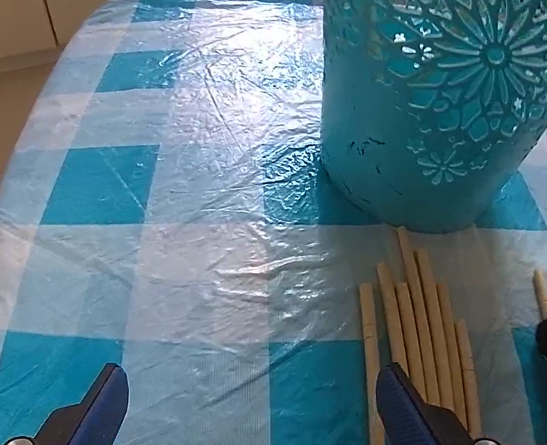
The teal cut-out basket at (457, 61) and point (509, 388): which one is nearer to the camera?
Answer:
the teal cut-out basket at (457, 61)
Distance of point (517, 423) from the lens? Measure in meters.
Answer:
0.122 meters
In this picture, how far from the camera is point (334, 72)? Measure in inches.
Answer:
6.1 inches
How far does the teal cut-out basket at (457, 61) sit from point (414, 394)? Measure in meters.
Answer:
0.100 meters
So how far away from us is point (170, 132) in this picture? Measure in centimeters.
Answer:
21.4 centimeters
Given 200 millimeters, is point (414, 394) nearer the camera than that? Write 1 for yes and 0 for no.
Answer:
1
